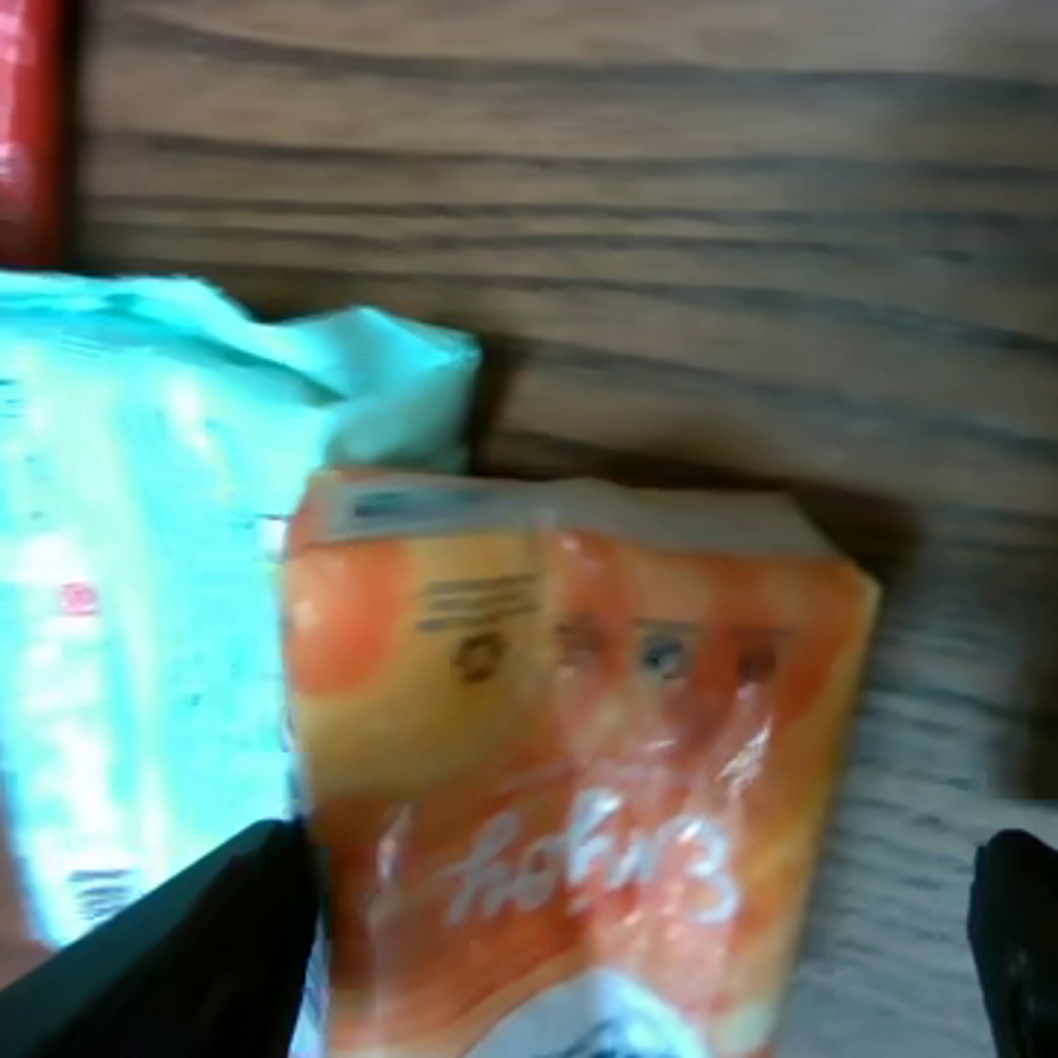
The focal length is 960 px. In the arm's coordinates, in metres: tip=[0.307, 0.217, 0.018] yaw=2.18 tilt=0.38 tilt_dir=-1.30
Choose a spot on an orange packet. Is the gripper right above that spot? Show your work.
Orange packet: pixel (577, 645)
Going straight down, the gripper lands at: (648, 875)
Offset right in the image ≈ -0.005 m
Offset up in the image ≈ 0.026 m
Image right, in the arm's axes = (cos(yaw), sin(yaw)) = (cos(2.18), sin(2.18)) = (-0.572, 0.820)
Image up, in the arm's axes = (-sin(yaw), cos(yaw)) = (-0.820, -0.572)
Move = offset right × image right + offset up × image up = -0.005 × (-0.572, 0.820) + 0.026 × (-0.820, -0.572) = (-0.018, -0.019) m
Goal = tip + move = (0.307, 0.217) + (-0.018, -0.019) = (0.289, 0.198) m
Distance to move = √((-0.018)² + (-0.019)²) = 0.026 m
Lined up (within 0.02 m)? 0.026 ≥ 0.02, so no
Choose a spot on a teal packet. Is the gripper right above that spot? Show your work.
Teal packet: pixel (145, 412)
Going straight down, the gripper lands at: (648, 875)
Offset right in the image ≈ -0.060 m
Offset up in the image ≈ 0.042 m
Image right, in the arm's axes = (cos(yaw), sin(yaw)) = (cos(2.18), sin(2.18)) = (-0.572, 0.820)
Image up, in the arm's axes = (-sin(yaw), cos(yaw)) = (-0.820, -0.572)
Move = offset right × image right + offset up × image up = -0.060 × (-0.572, 0.820) + 0.042 × (-0.820, -0.572) = (0.000, -0.073) m
Goal = tip + move = (0.307, 0.217) + (0.000, -0.073) = (0.307, 0.144) m
Distance to move = √(0.000² + (-0.073)²) = 0.073 m
Lined up (within 0.02 m)? 0.073 ≥ 0.02, so no
